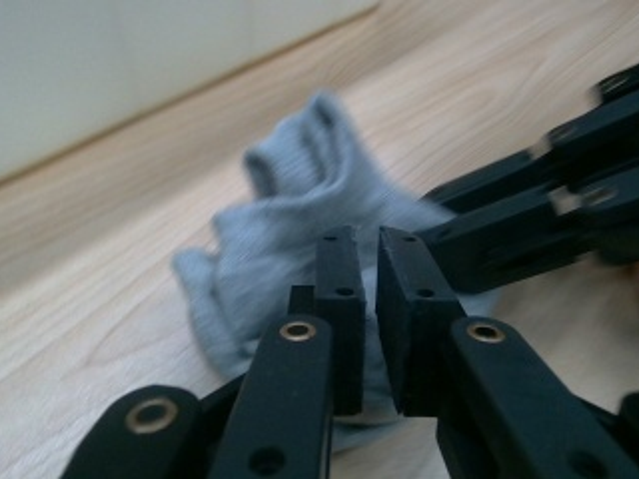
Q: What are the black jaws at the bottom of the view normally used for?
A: Gripping and picking up objects
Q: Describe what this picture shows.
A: Black robot gripper fingers are close to a bunched-up grey-blue piece of fabric on a light wood-grain surface, with a second black gripper reaching in from the right.
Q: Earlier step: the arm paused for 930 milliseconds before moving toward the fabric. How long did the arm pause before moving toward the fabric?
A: It paused for 930 milliseconds.
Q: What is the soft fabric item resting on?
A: A light wood-grain surface
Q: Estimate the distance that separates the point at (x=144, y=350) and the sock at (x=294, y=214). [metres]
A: 0.060
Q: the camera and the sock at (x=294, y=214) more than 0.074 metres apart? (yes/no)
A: yes
